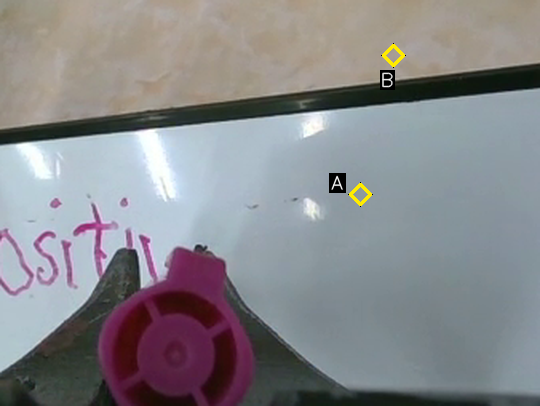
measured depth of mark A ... 0.178 m
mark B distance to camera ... 0.345 m
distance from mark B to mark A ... 0.189 m
